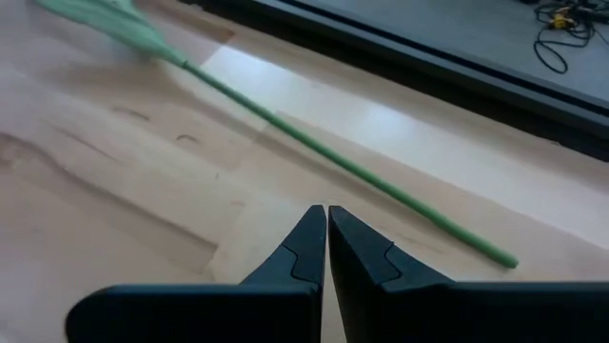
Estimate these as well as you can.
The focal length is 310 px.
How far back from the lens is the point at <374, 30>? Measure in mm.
about 174 mm
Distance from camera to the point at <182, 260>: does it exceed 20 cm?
nope
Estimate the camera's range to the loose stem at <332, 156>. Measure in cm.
about 14.3 cm
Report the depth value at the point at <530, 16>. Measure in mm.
about 1769 mm
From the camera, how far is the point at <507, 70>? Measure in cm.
about 15.9 cm
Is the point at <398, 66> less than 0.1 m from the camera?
nope
